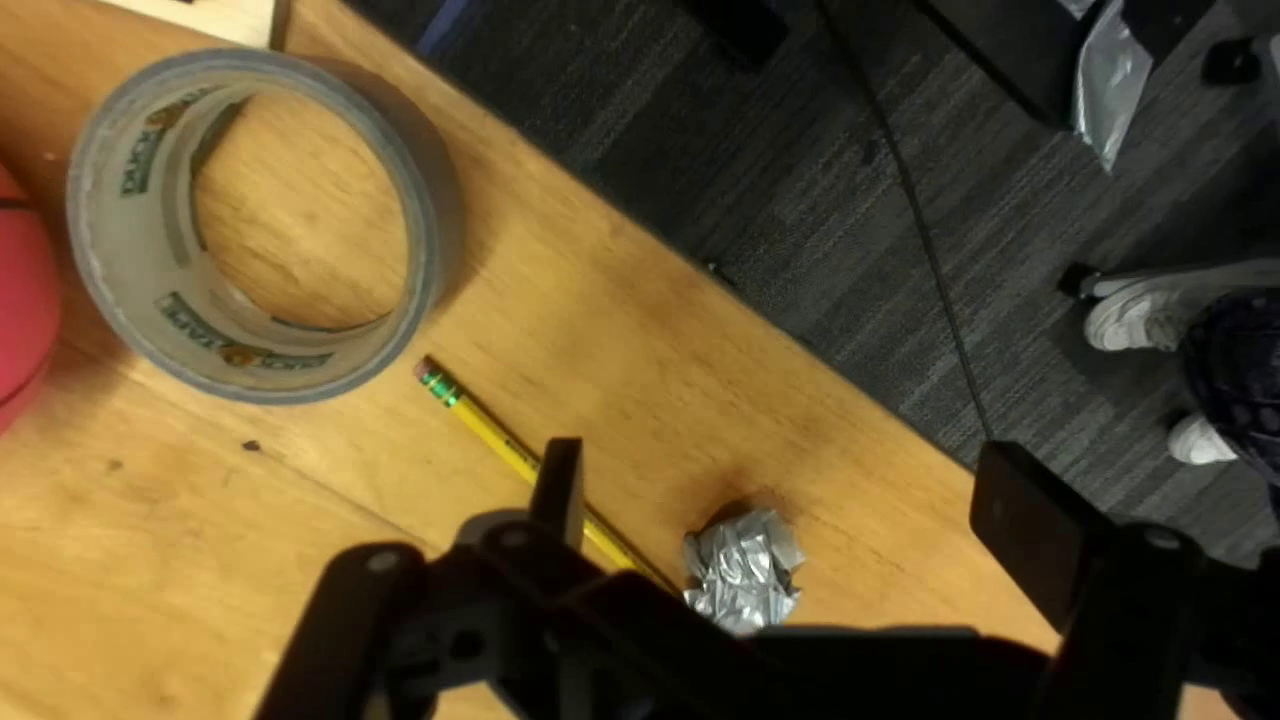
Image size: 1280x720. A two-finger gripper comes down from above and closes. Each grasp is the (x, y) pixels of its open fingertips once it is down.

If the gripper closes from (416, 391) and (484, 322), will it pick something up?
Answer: No

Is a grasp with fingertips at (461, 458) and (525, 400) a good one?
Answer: Yes

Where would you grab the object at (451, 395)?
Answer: [[438, 441], [502, 370]]

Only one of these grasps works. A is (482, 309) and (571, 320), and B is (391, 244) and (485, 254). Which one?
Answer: B

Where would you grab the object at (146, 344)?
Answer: [[182, 27], [253, 144]]

